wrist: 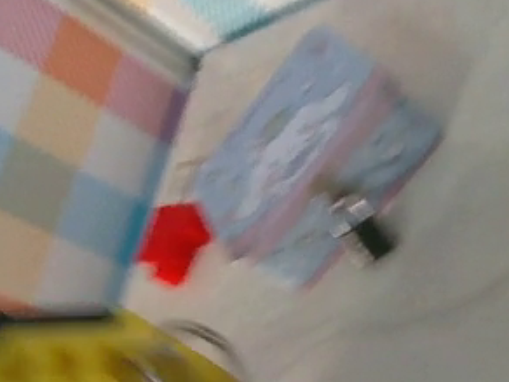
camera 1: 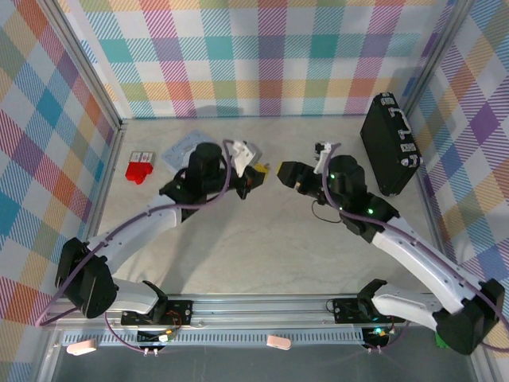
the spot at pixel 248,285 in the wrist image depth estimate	60.3 centimeters.
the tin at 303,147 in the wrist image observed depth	50.6 centimeters.
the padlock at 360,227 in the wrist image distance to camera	49.5 centimeters.
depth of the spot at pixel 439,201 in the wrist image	48.7 centimeters.
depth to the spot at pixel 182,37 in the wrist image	90.9 centimeters.
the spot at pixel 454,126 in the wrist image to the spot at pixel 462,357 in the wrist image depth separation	9.1 centimeters.
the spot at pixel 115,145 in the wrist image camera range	86.7 centimeters.
